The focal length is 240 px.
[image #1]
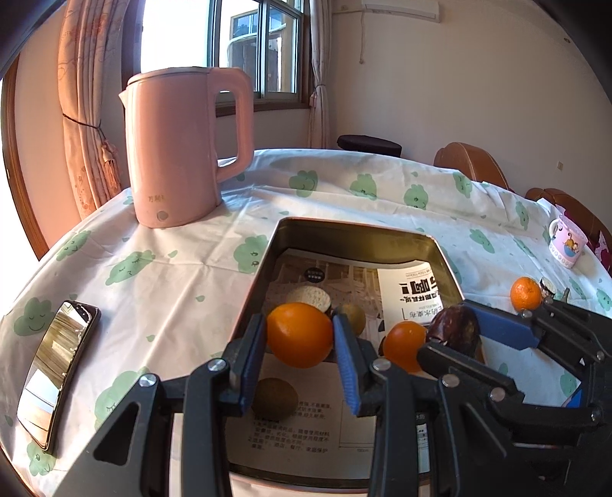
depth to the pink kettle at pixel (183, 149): 241 mm
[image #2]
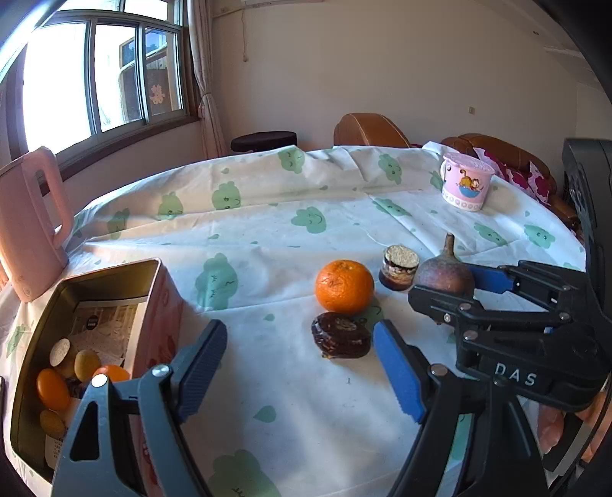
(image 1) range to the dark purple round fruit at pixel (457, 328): 96 mm
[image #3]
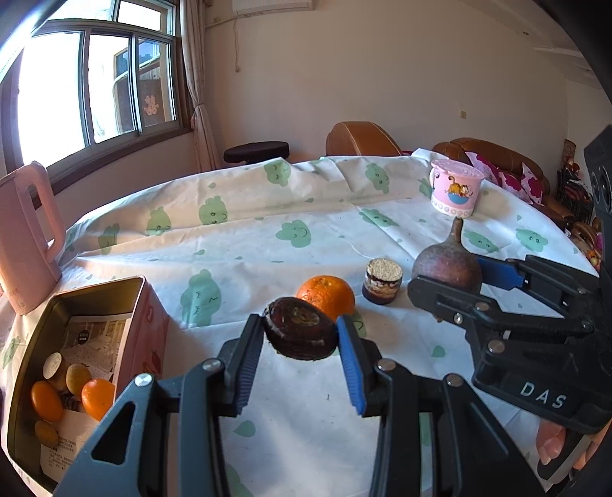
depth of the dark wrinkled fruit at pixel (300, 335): 106 mm
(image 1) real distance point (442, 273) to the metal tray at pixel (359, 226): 86 mm
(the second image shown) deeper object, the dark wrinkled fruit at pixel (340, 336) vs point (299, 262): point (299, 262)
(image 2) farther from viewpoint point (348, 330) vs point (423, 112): point (423, 112)
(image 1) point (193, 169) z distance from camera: 265 mm
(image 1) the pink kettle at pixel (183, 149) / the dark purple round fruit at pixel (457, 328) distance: 318 mm
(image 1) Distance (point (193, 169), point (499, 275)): 423 mm
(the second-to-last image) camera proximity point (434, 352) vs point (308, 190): point (434, 352)
